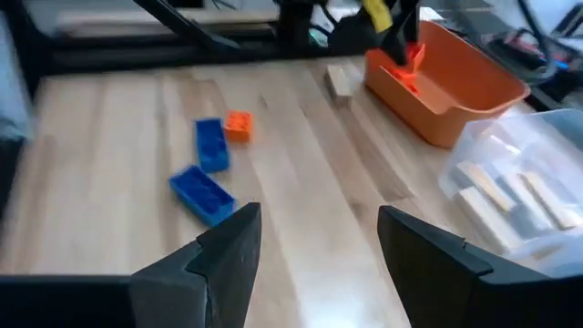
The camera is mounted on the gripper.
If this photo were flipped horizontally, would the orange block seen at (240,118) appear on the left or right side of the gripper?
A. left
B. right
B.
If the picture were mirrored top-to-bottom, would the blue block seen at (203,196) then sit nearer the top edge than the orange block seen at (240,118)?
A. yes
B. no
A.
